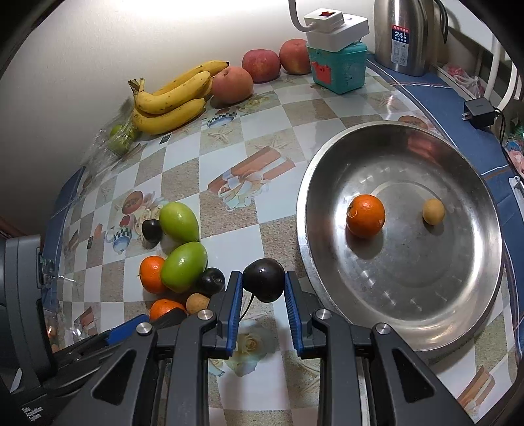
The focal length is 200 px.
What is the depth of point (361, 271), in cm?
15.9
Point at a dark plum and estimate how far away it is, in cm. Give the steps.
Position in the image: (263, 283)
Edges: (262, 302), (264, 257)
Size in pixels = sqrt((264 - 262)^2 + (302 - 257)^2) = 45 px
Physical size ≈ 2.9 cm
Depth = focal length * physical size / size in pixels = 200 * 2.9 / 45 = 12.9 cm
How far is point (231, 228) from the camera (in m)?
0.210
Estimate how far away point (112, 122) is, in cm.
38.4
